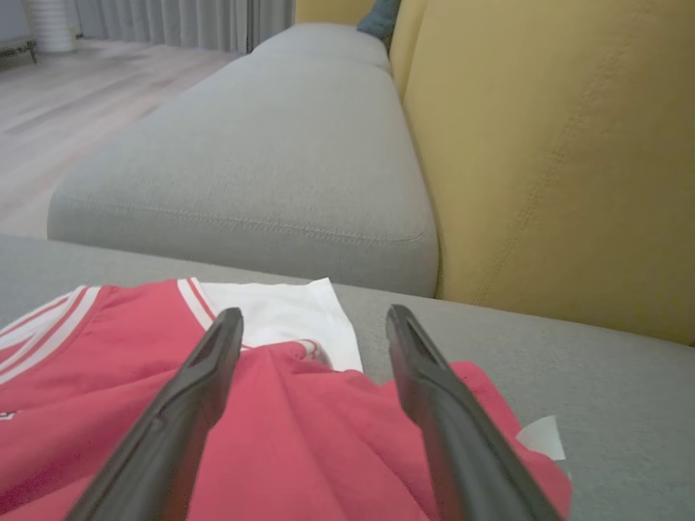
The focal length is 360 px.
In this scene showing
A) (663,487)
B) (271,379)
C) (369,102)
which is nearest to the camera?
(271,379)

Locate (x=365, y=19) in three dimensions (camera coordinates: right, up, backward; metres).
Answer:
(0.093, 1.290, -2.015)

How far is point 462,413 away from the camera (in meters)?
0.073

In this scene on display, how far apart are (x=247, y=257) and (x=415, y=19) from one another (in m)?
1.251

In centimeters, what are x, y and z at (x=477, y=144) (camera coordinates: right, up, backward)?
(16.3, 14.7, -48.4)

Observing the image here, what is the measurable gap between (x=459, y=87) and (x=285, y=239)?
40.3cm

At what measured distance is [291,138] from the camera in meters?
0.599

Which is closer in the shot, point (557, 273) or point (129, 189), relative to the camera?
point (557, 273)

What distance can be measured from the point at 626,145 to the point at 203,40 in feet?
12.064

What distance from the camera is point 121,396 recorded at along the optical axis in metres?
0.140

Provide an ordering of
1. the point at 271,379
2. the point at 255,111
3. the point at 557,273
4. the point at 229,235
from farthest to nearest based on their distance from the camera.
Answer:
the point at 255,111 > the point at 229,235 > the point at 557,273 > the point at 271,379

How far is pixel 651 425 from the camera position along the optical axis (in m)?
0.245

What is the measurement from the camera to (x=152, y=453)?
0.194 ft

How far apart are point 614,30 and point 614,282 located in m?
0.234

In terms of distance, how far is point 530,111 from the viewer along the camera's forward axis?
1.222 ft

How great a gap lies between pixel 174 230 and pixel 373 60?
1.247m

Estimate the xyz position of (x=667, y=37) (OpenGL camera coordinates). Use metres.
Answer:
(0.236, 0.165, -0.286)

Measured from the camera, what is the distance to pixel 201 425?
0.074 metres

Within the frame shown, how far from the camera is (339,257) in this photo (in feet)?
1.498

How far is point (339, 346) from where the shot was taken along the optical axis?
235mm

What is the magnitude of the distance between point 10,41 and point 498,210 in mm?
3063

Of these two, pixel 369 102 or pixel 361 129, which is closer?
pixel 361 129

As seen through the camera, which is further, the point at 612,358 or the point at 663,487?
the point at 612,358
